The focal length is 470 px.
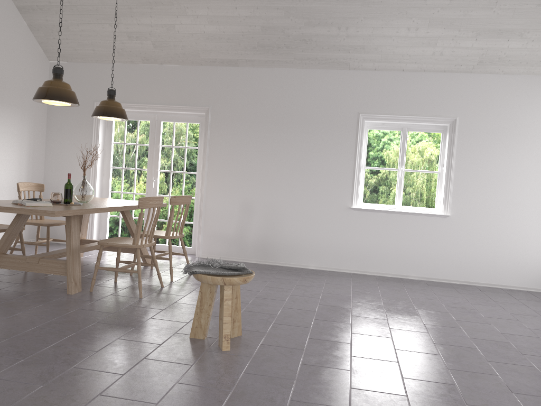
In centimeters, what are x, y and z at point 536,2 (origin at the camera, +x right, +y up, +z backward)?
(281, 211, -496)

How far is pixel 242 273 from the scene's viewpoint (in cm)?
314

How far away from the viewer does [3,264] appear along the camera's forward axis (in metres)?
4.34

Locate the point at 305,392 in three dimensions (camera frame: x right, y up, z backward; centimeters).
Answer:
(18, -101, -249)

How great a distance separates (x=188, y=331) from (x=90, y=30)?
15.4ft

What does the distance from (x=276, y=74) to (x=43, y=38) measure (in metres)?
3.26

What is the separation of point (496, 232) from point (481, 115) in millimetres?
1467

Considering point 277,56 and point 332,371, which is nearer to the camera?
point 332,371

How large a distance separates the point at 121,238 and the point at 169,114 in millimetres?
2728

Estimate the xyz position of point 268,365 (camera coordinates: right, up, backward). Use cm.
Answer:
(-1, -98, -282)

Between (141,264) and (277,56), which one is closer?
(141,264)

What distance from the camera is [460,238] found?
19.4 ft

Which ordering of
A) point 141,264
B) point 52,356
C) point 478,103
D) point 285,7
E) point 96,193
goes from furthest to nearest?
point 96,193, point 478,103, point 285,7, point 141,264, point 52,356

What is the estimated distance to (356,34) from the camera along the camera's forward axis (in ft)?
18.5

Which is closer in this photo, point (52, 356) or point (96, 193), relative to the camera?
point (52, 356)

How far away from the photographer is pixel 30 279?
453cm

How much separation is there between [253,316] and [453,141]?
3.62m

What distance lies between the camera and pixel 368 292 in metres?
5.07

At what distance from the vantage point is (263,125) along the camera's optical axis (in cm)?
631

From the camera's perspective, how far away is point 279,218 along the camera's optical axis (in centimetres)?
631

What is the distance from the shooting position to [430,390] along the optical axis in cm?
263

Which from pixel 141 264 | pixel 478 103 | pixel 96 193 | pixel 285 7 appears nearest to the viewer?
pixel 141 264

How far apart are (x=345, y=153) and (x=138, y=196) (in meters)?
3.07
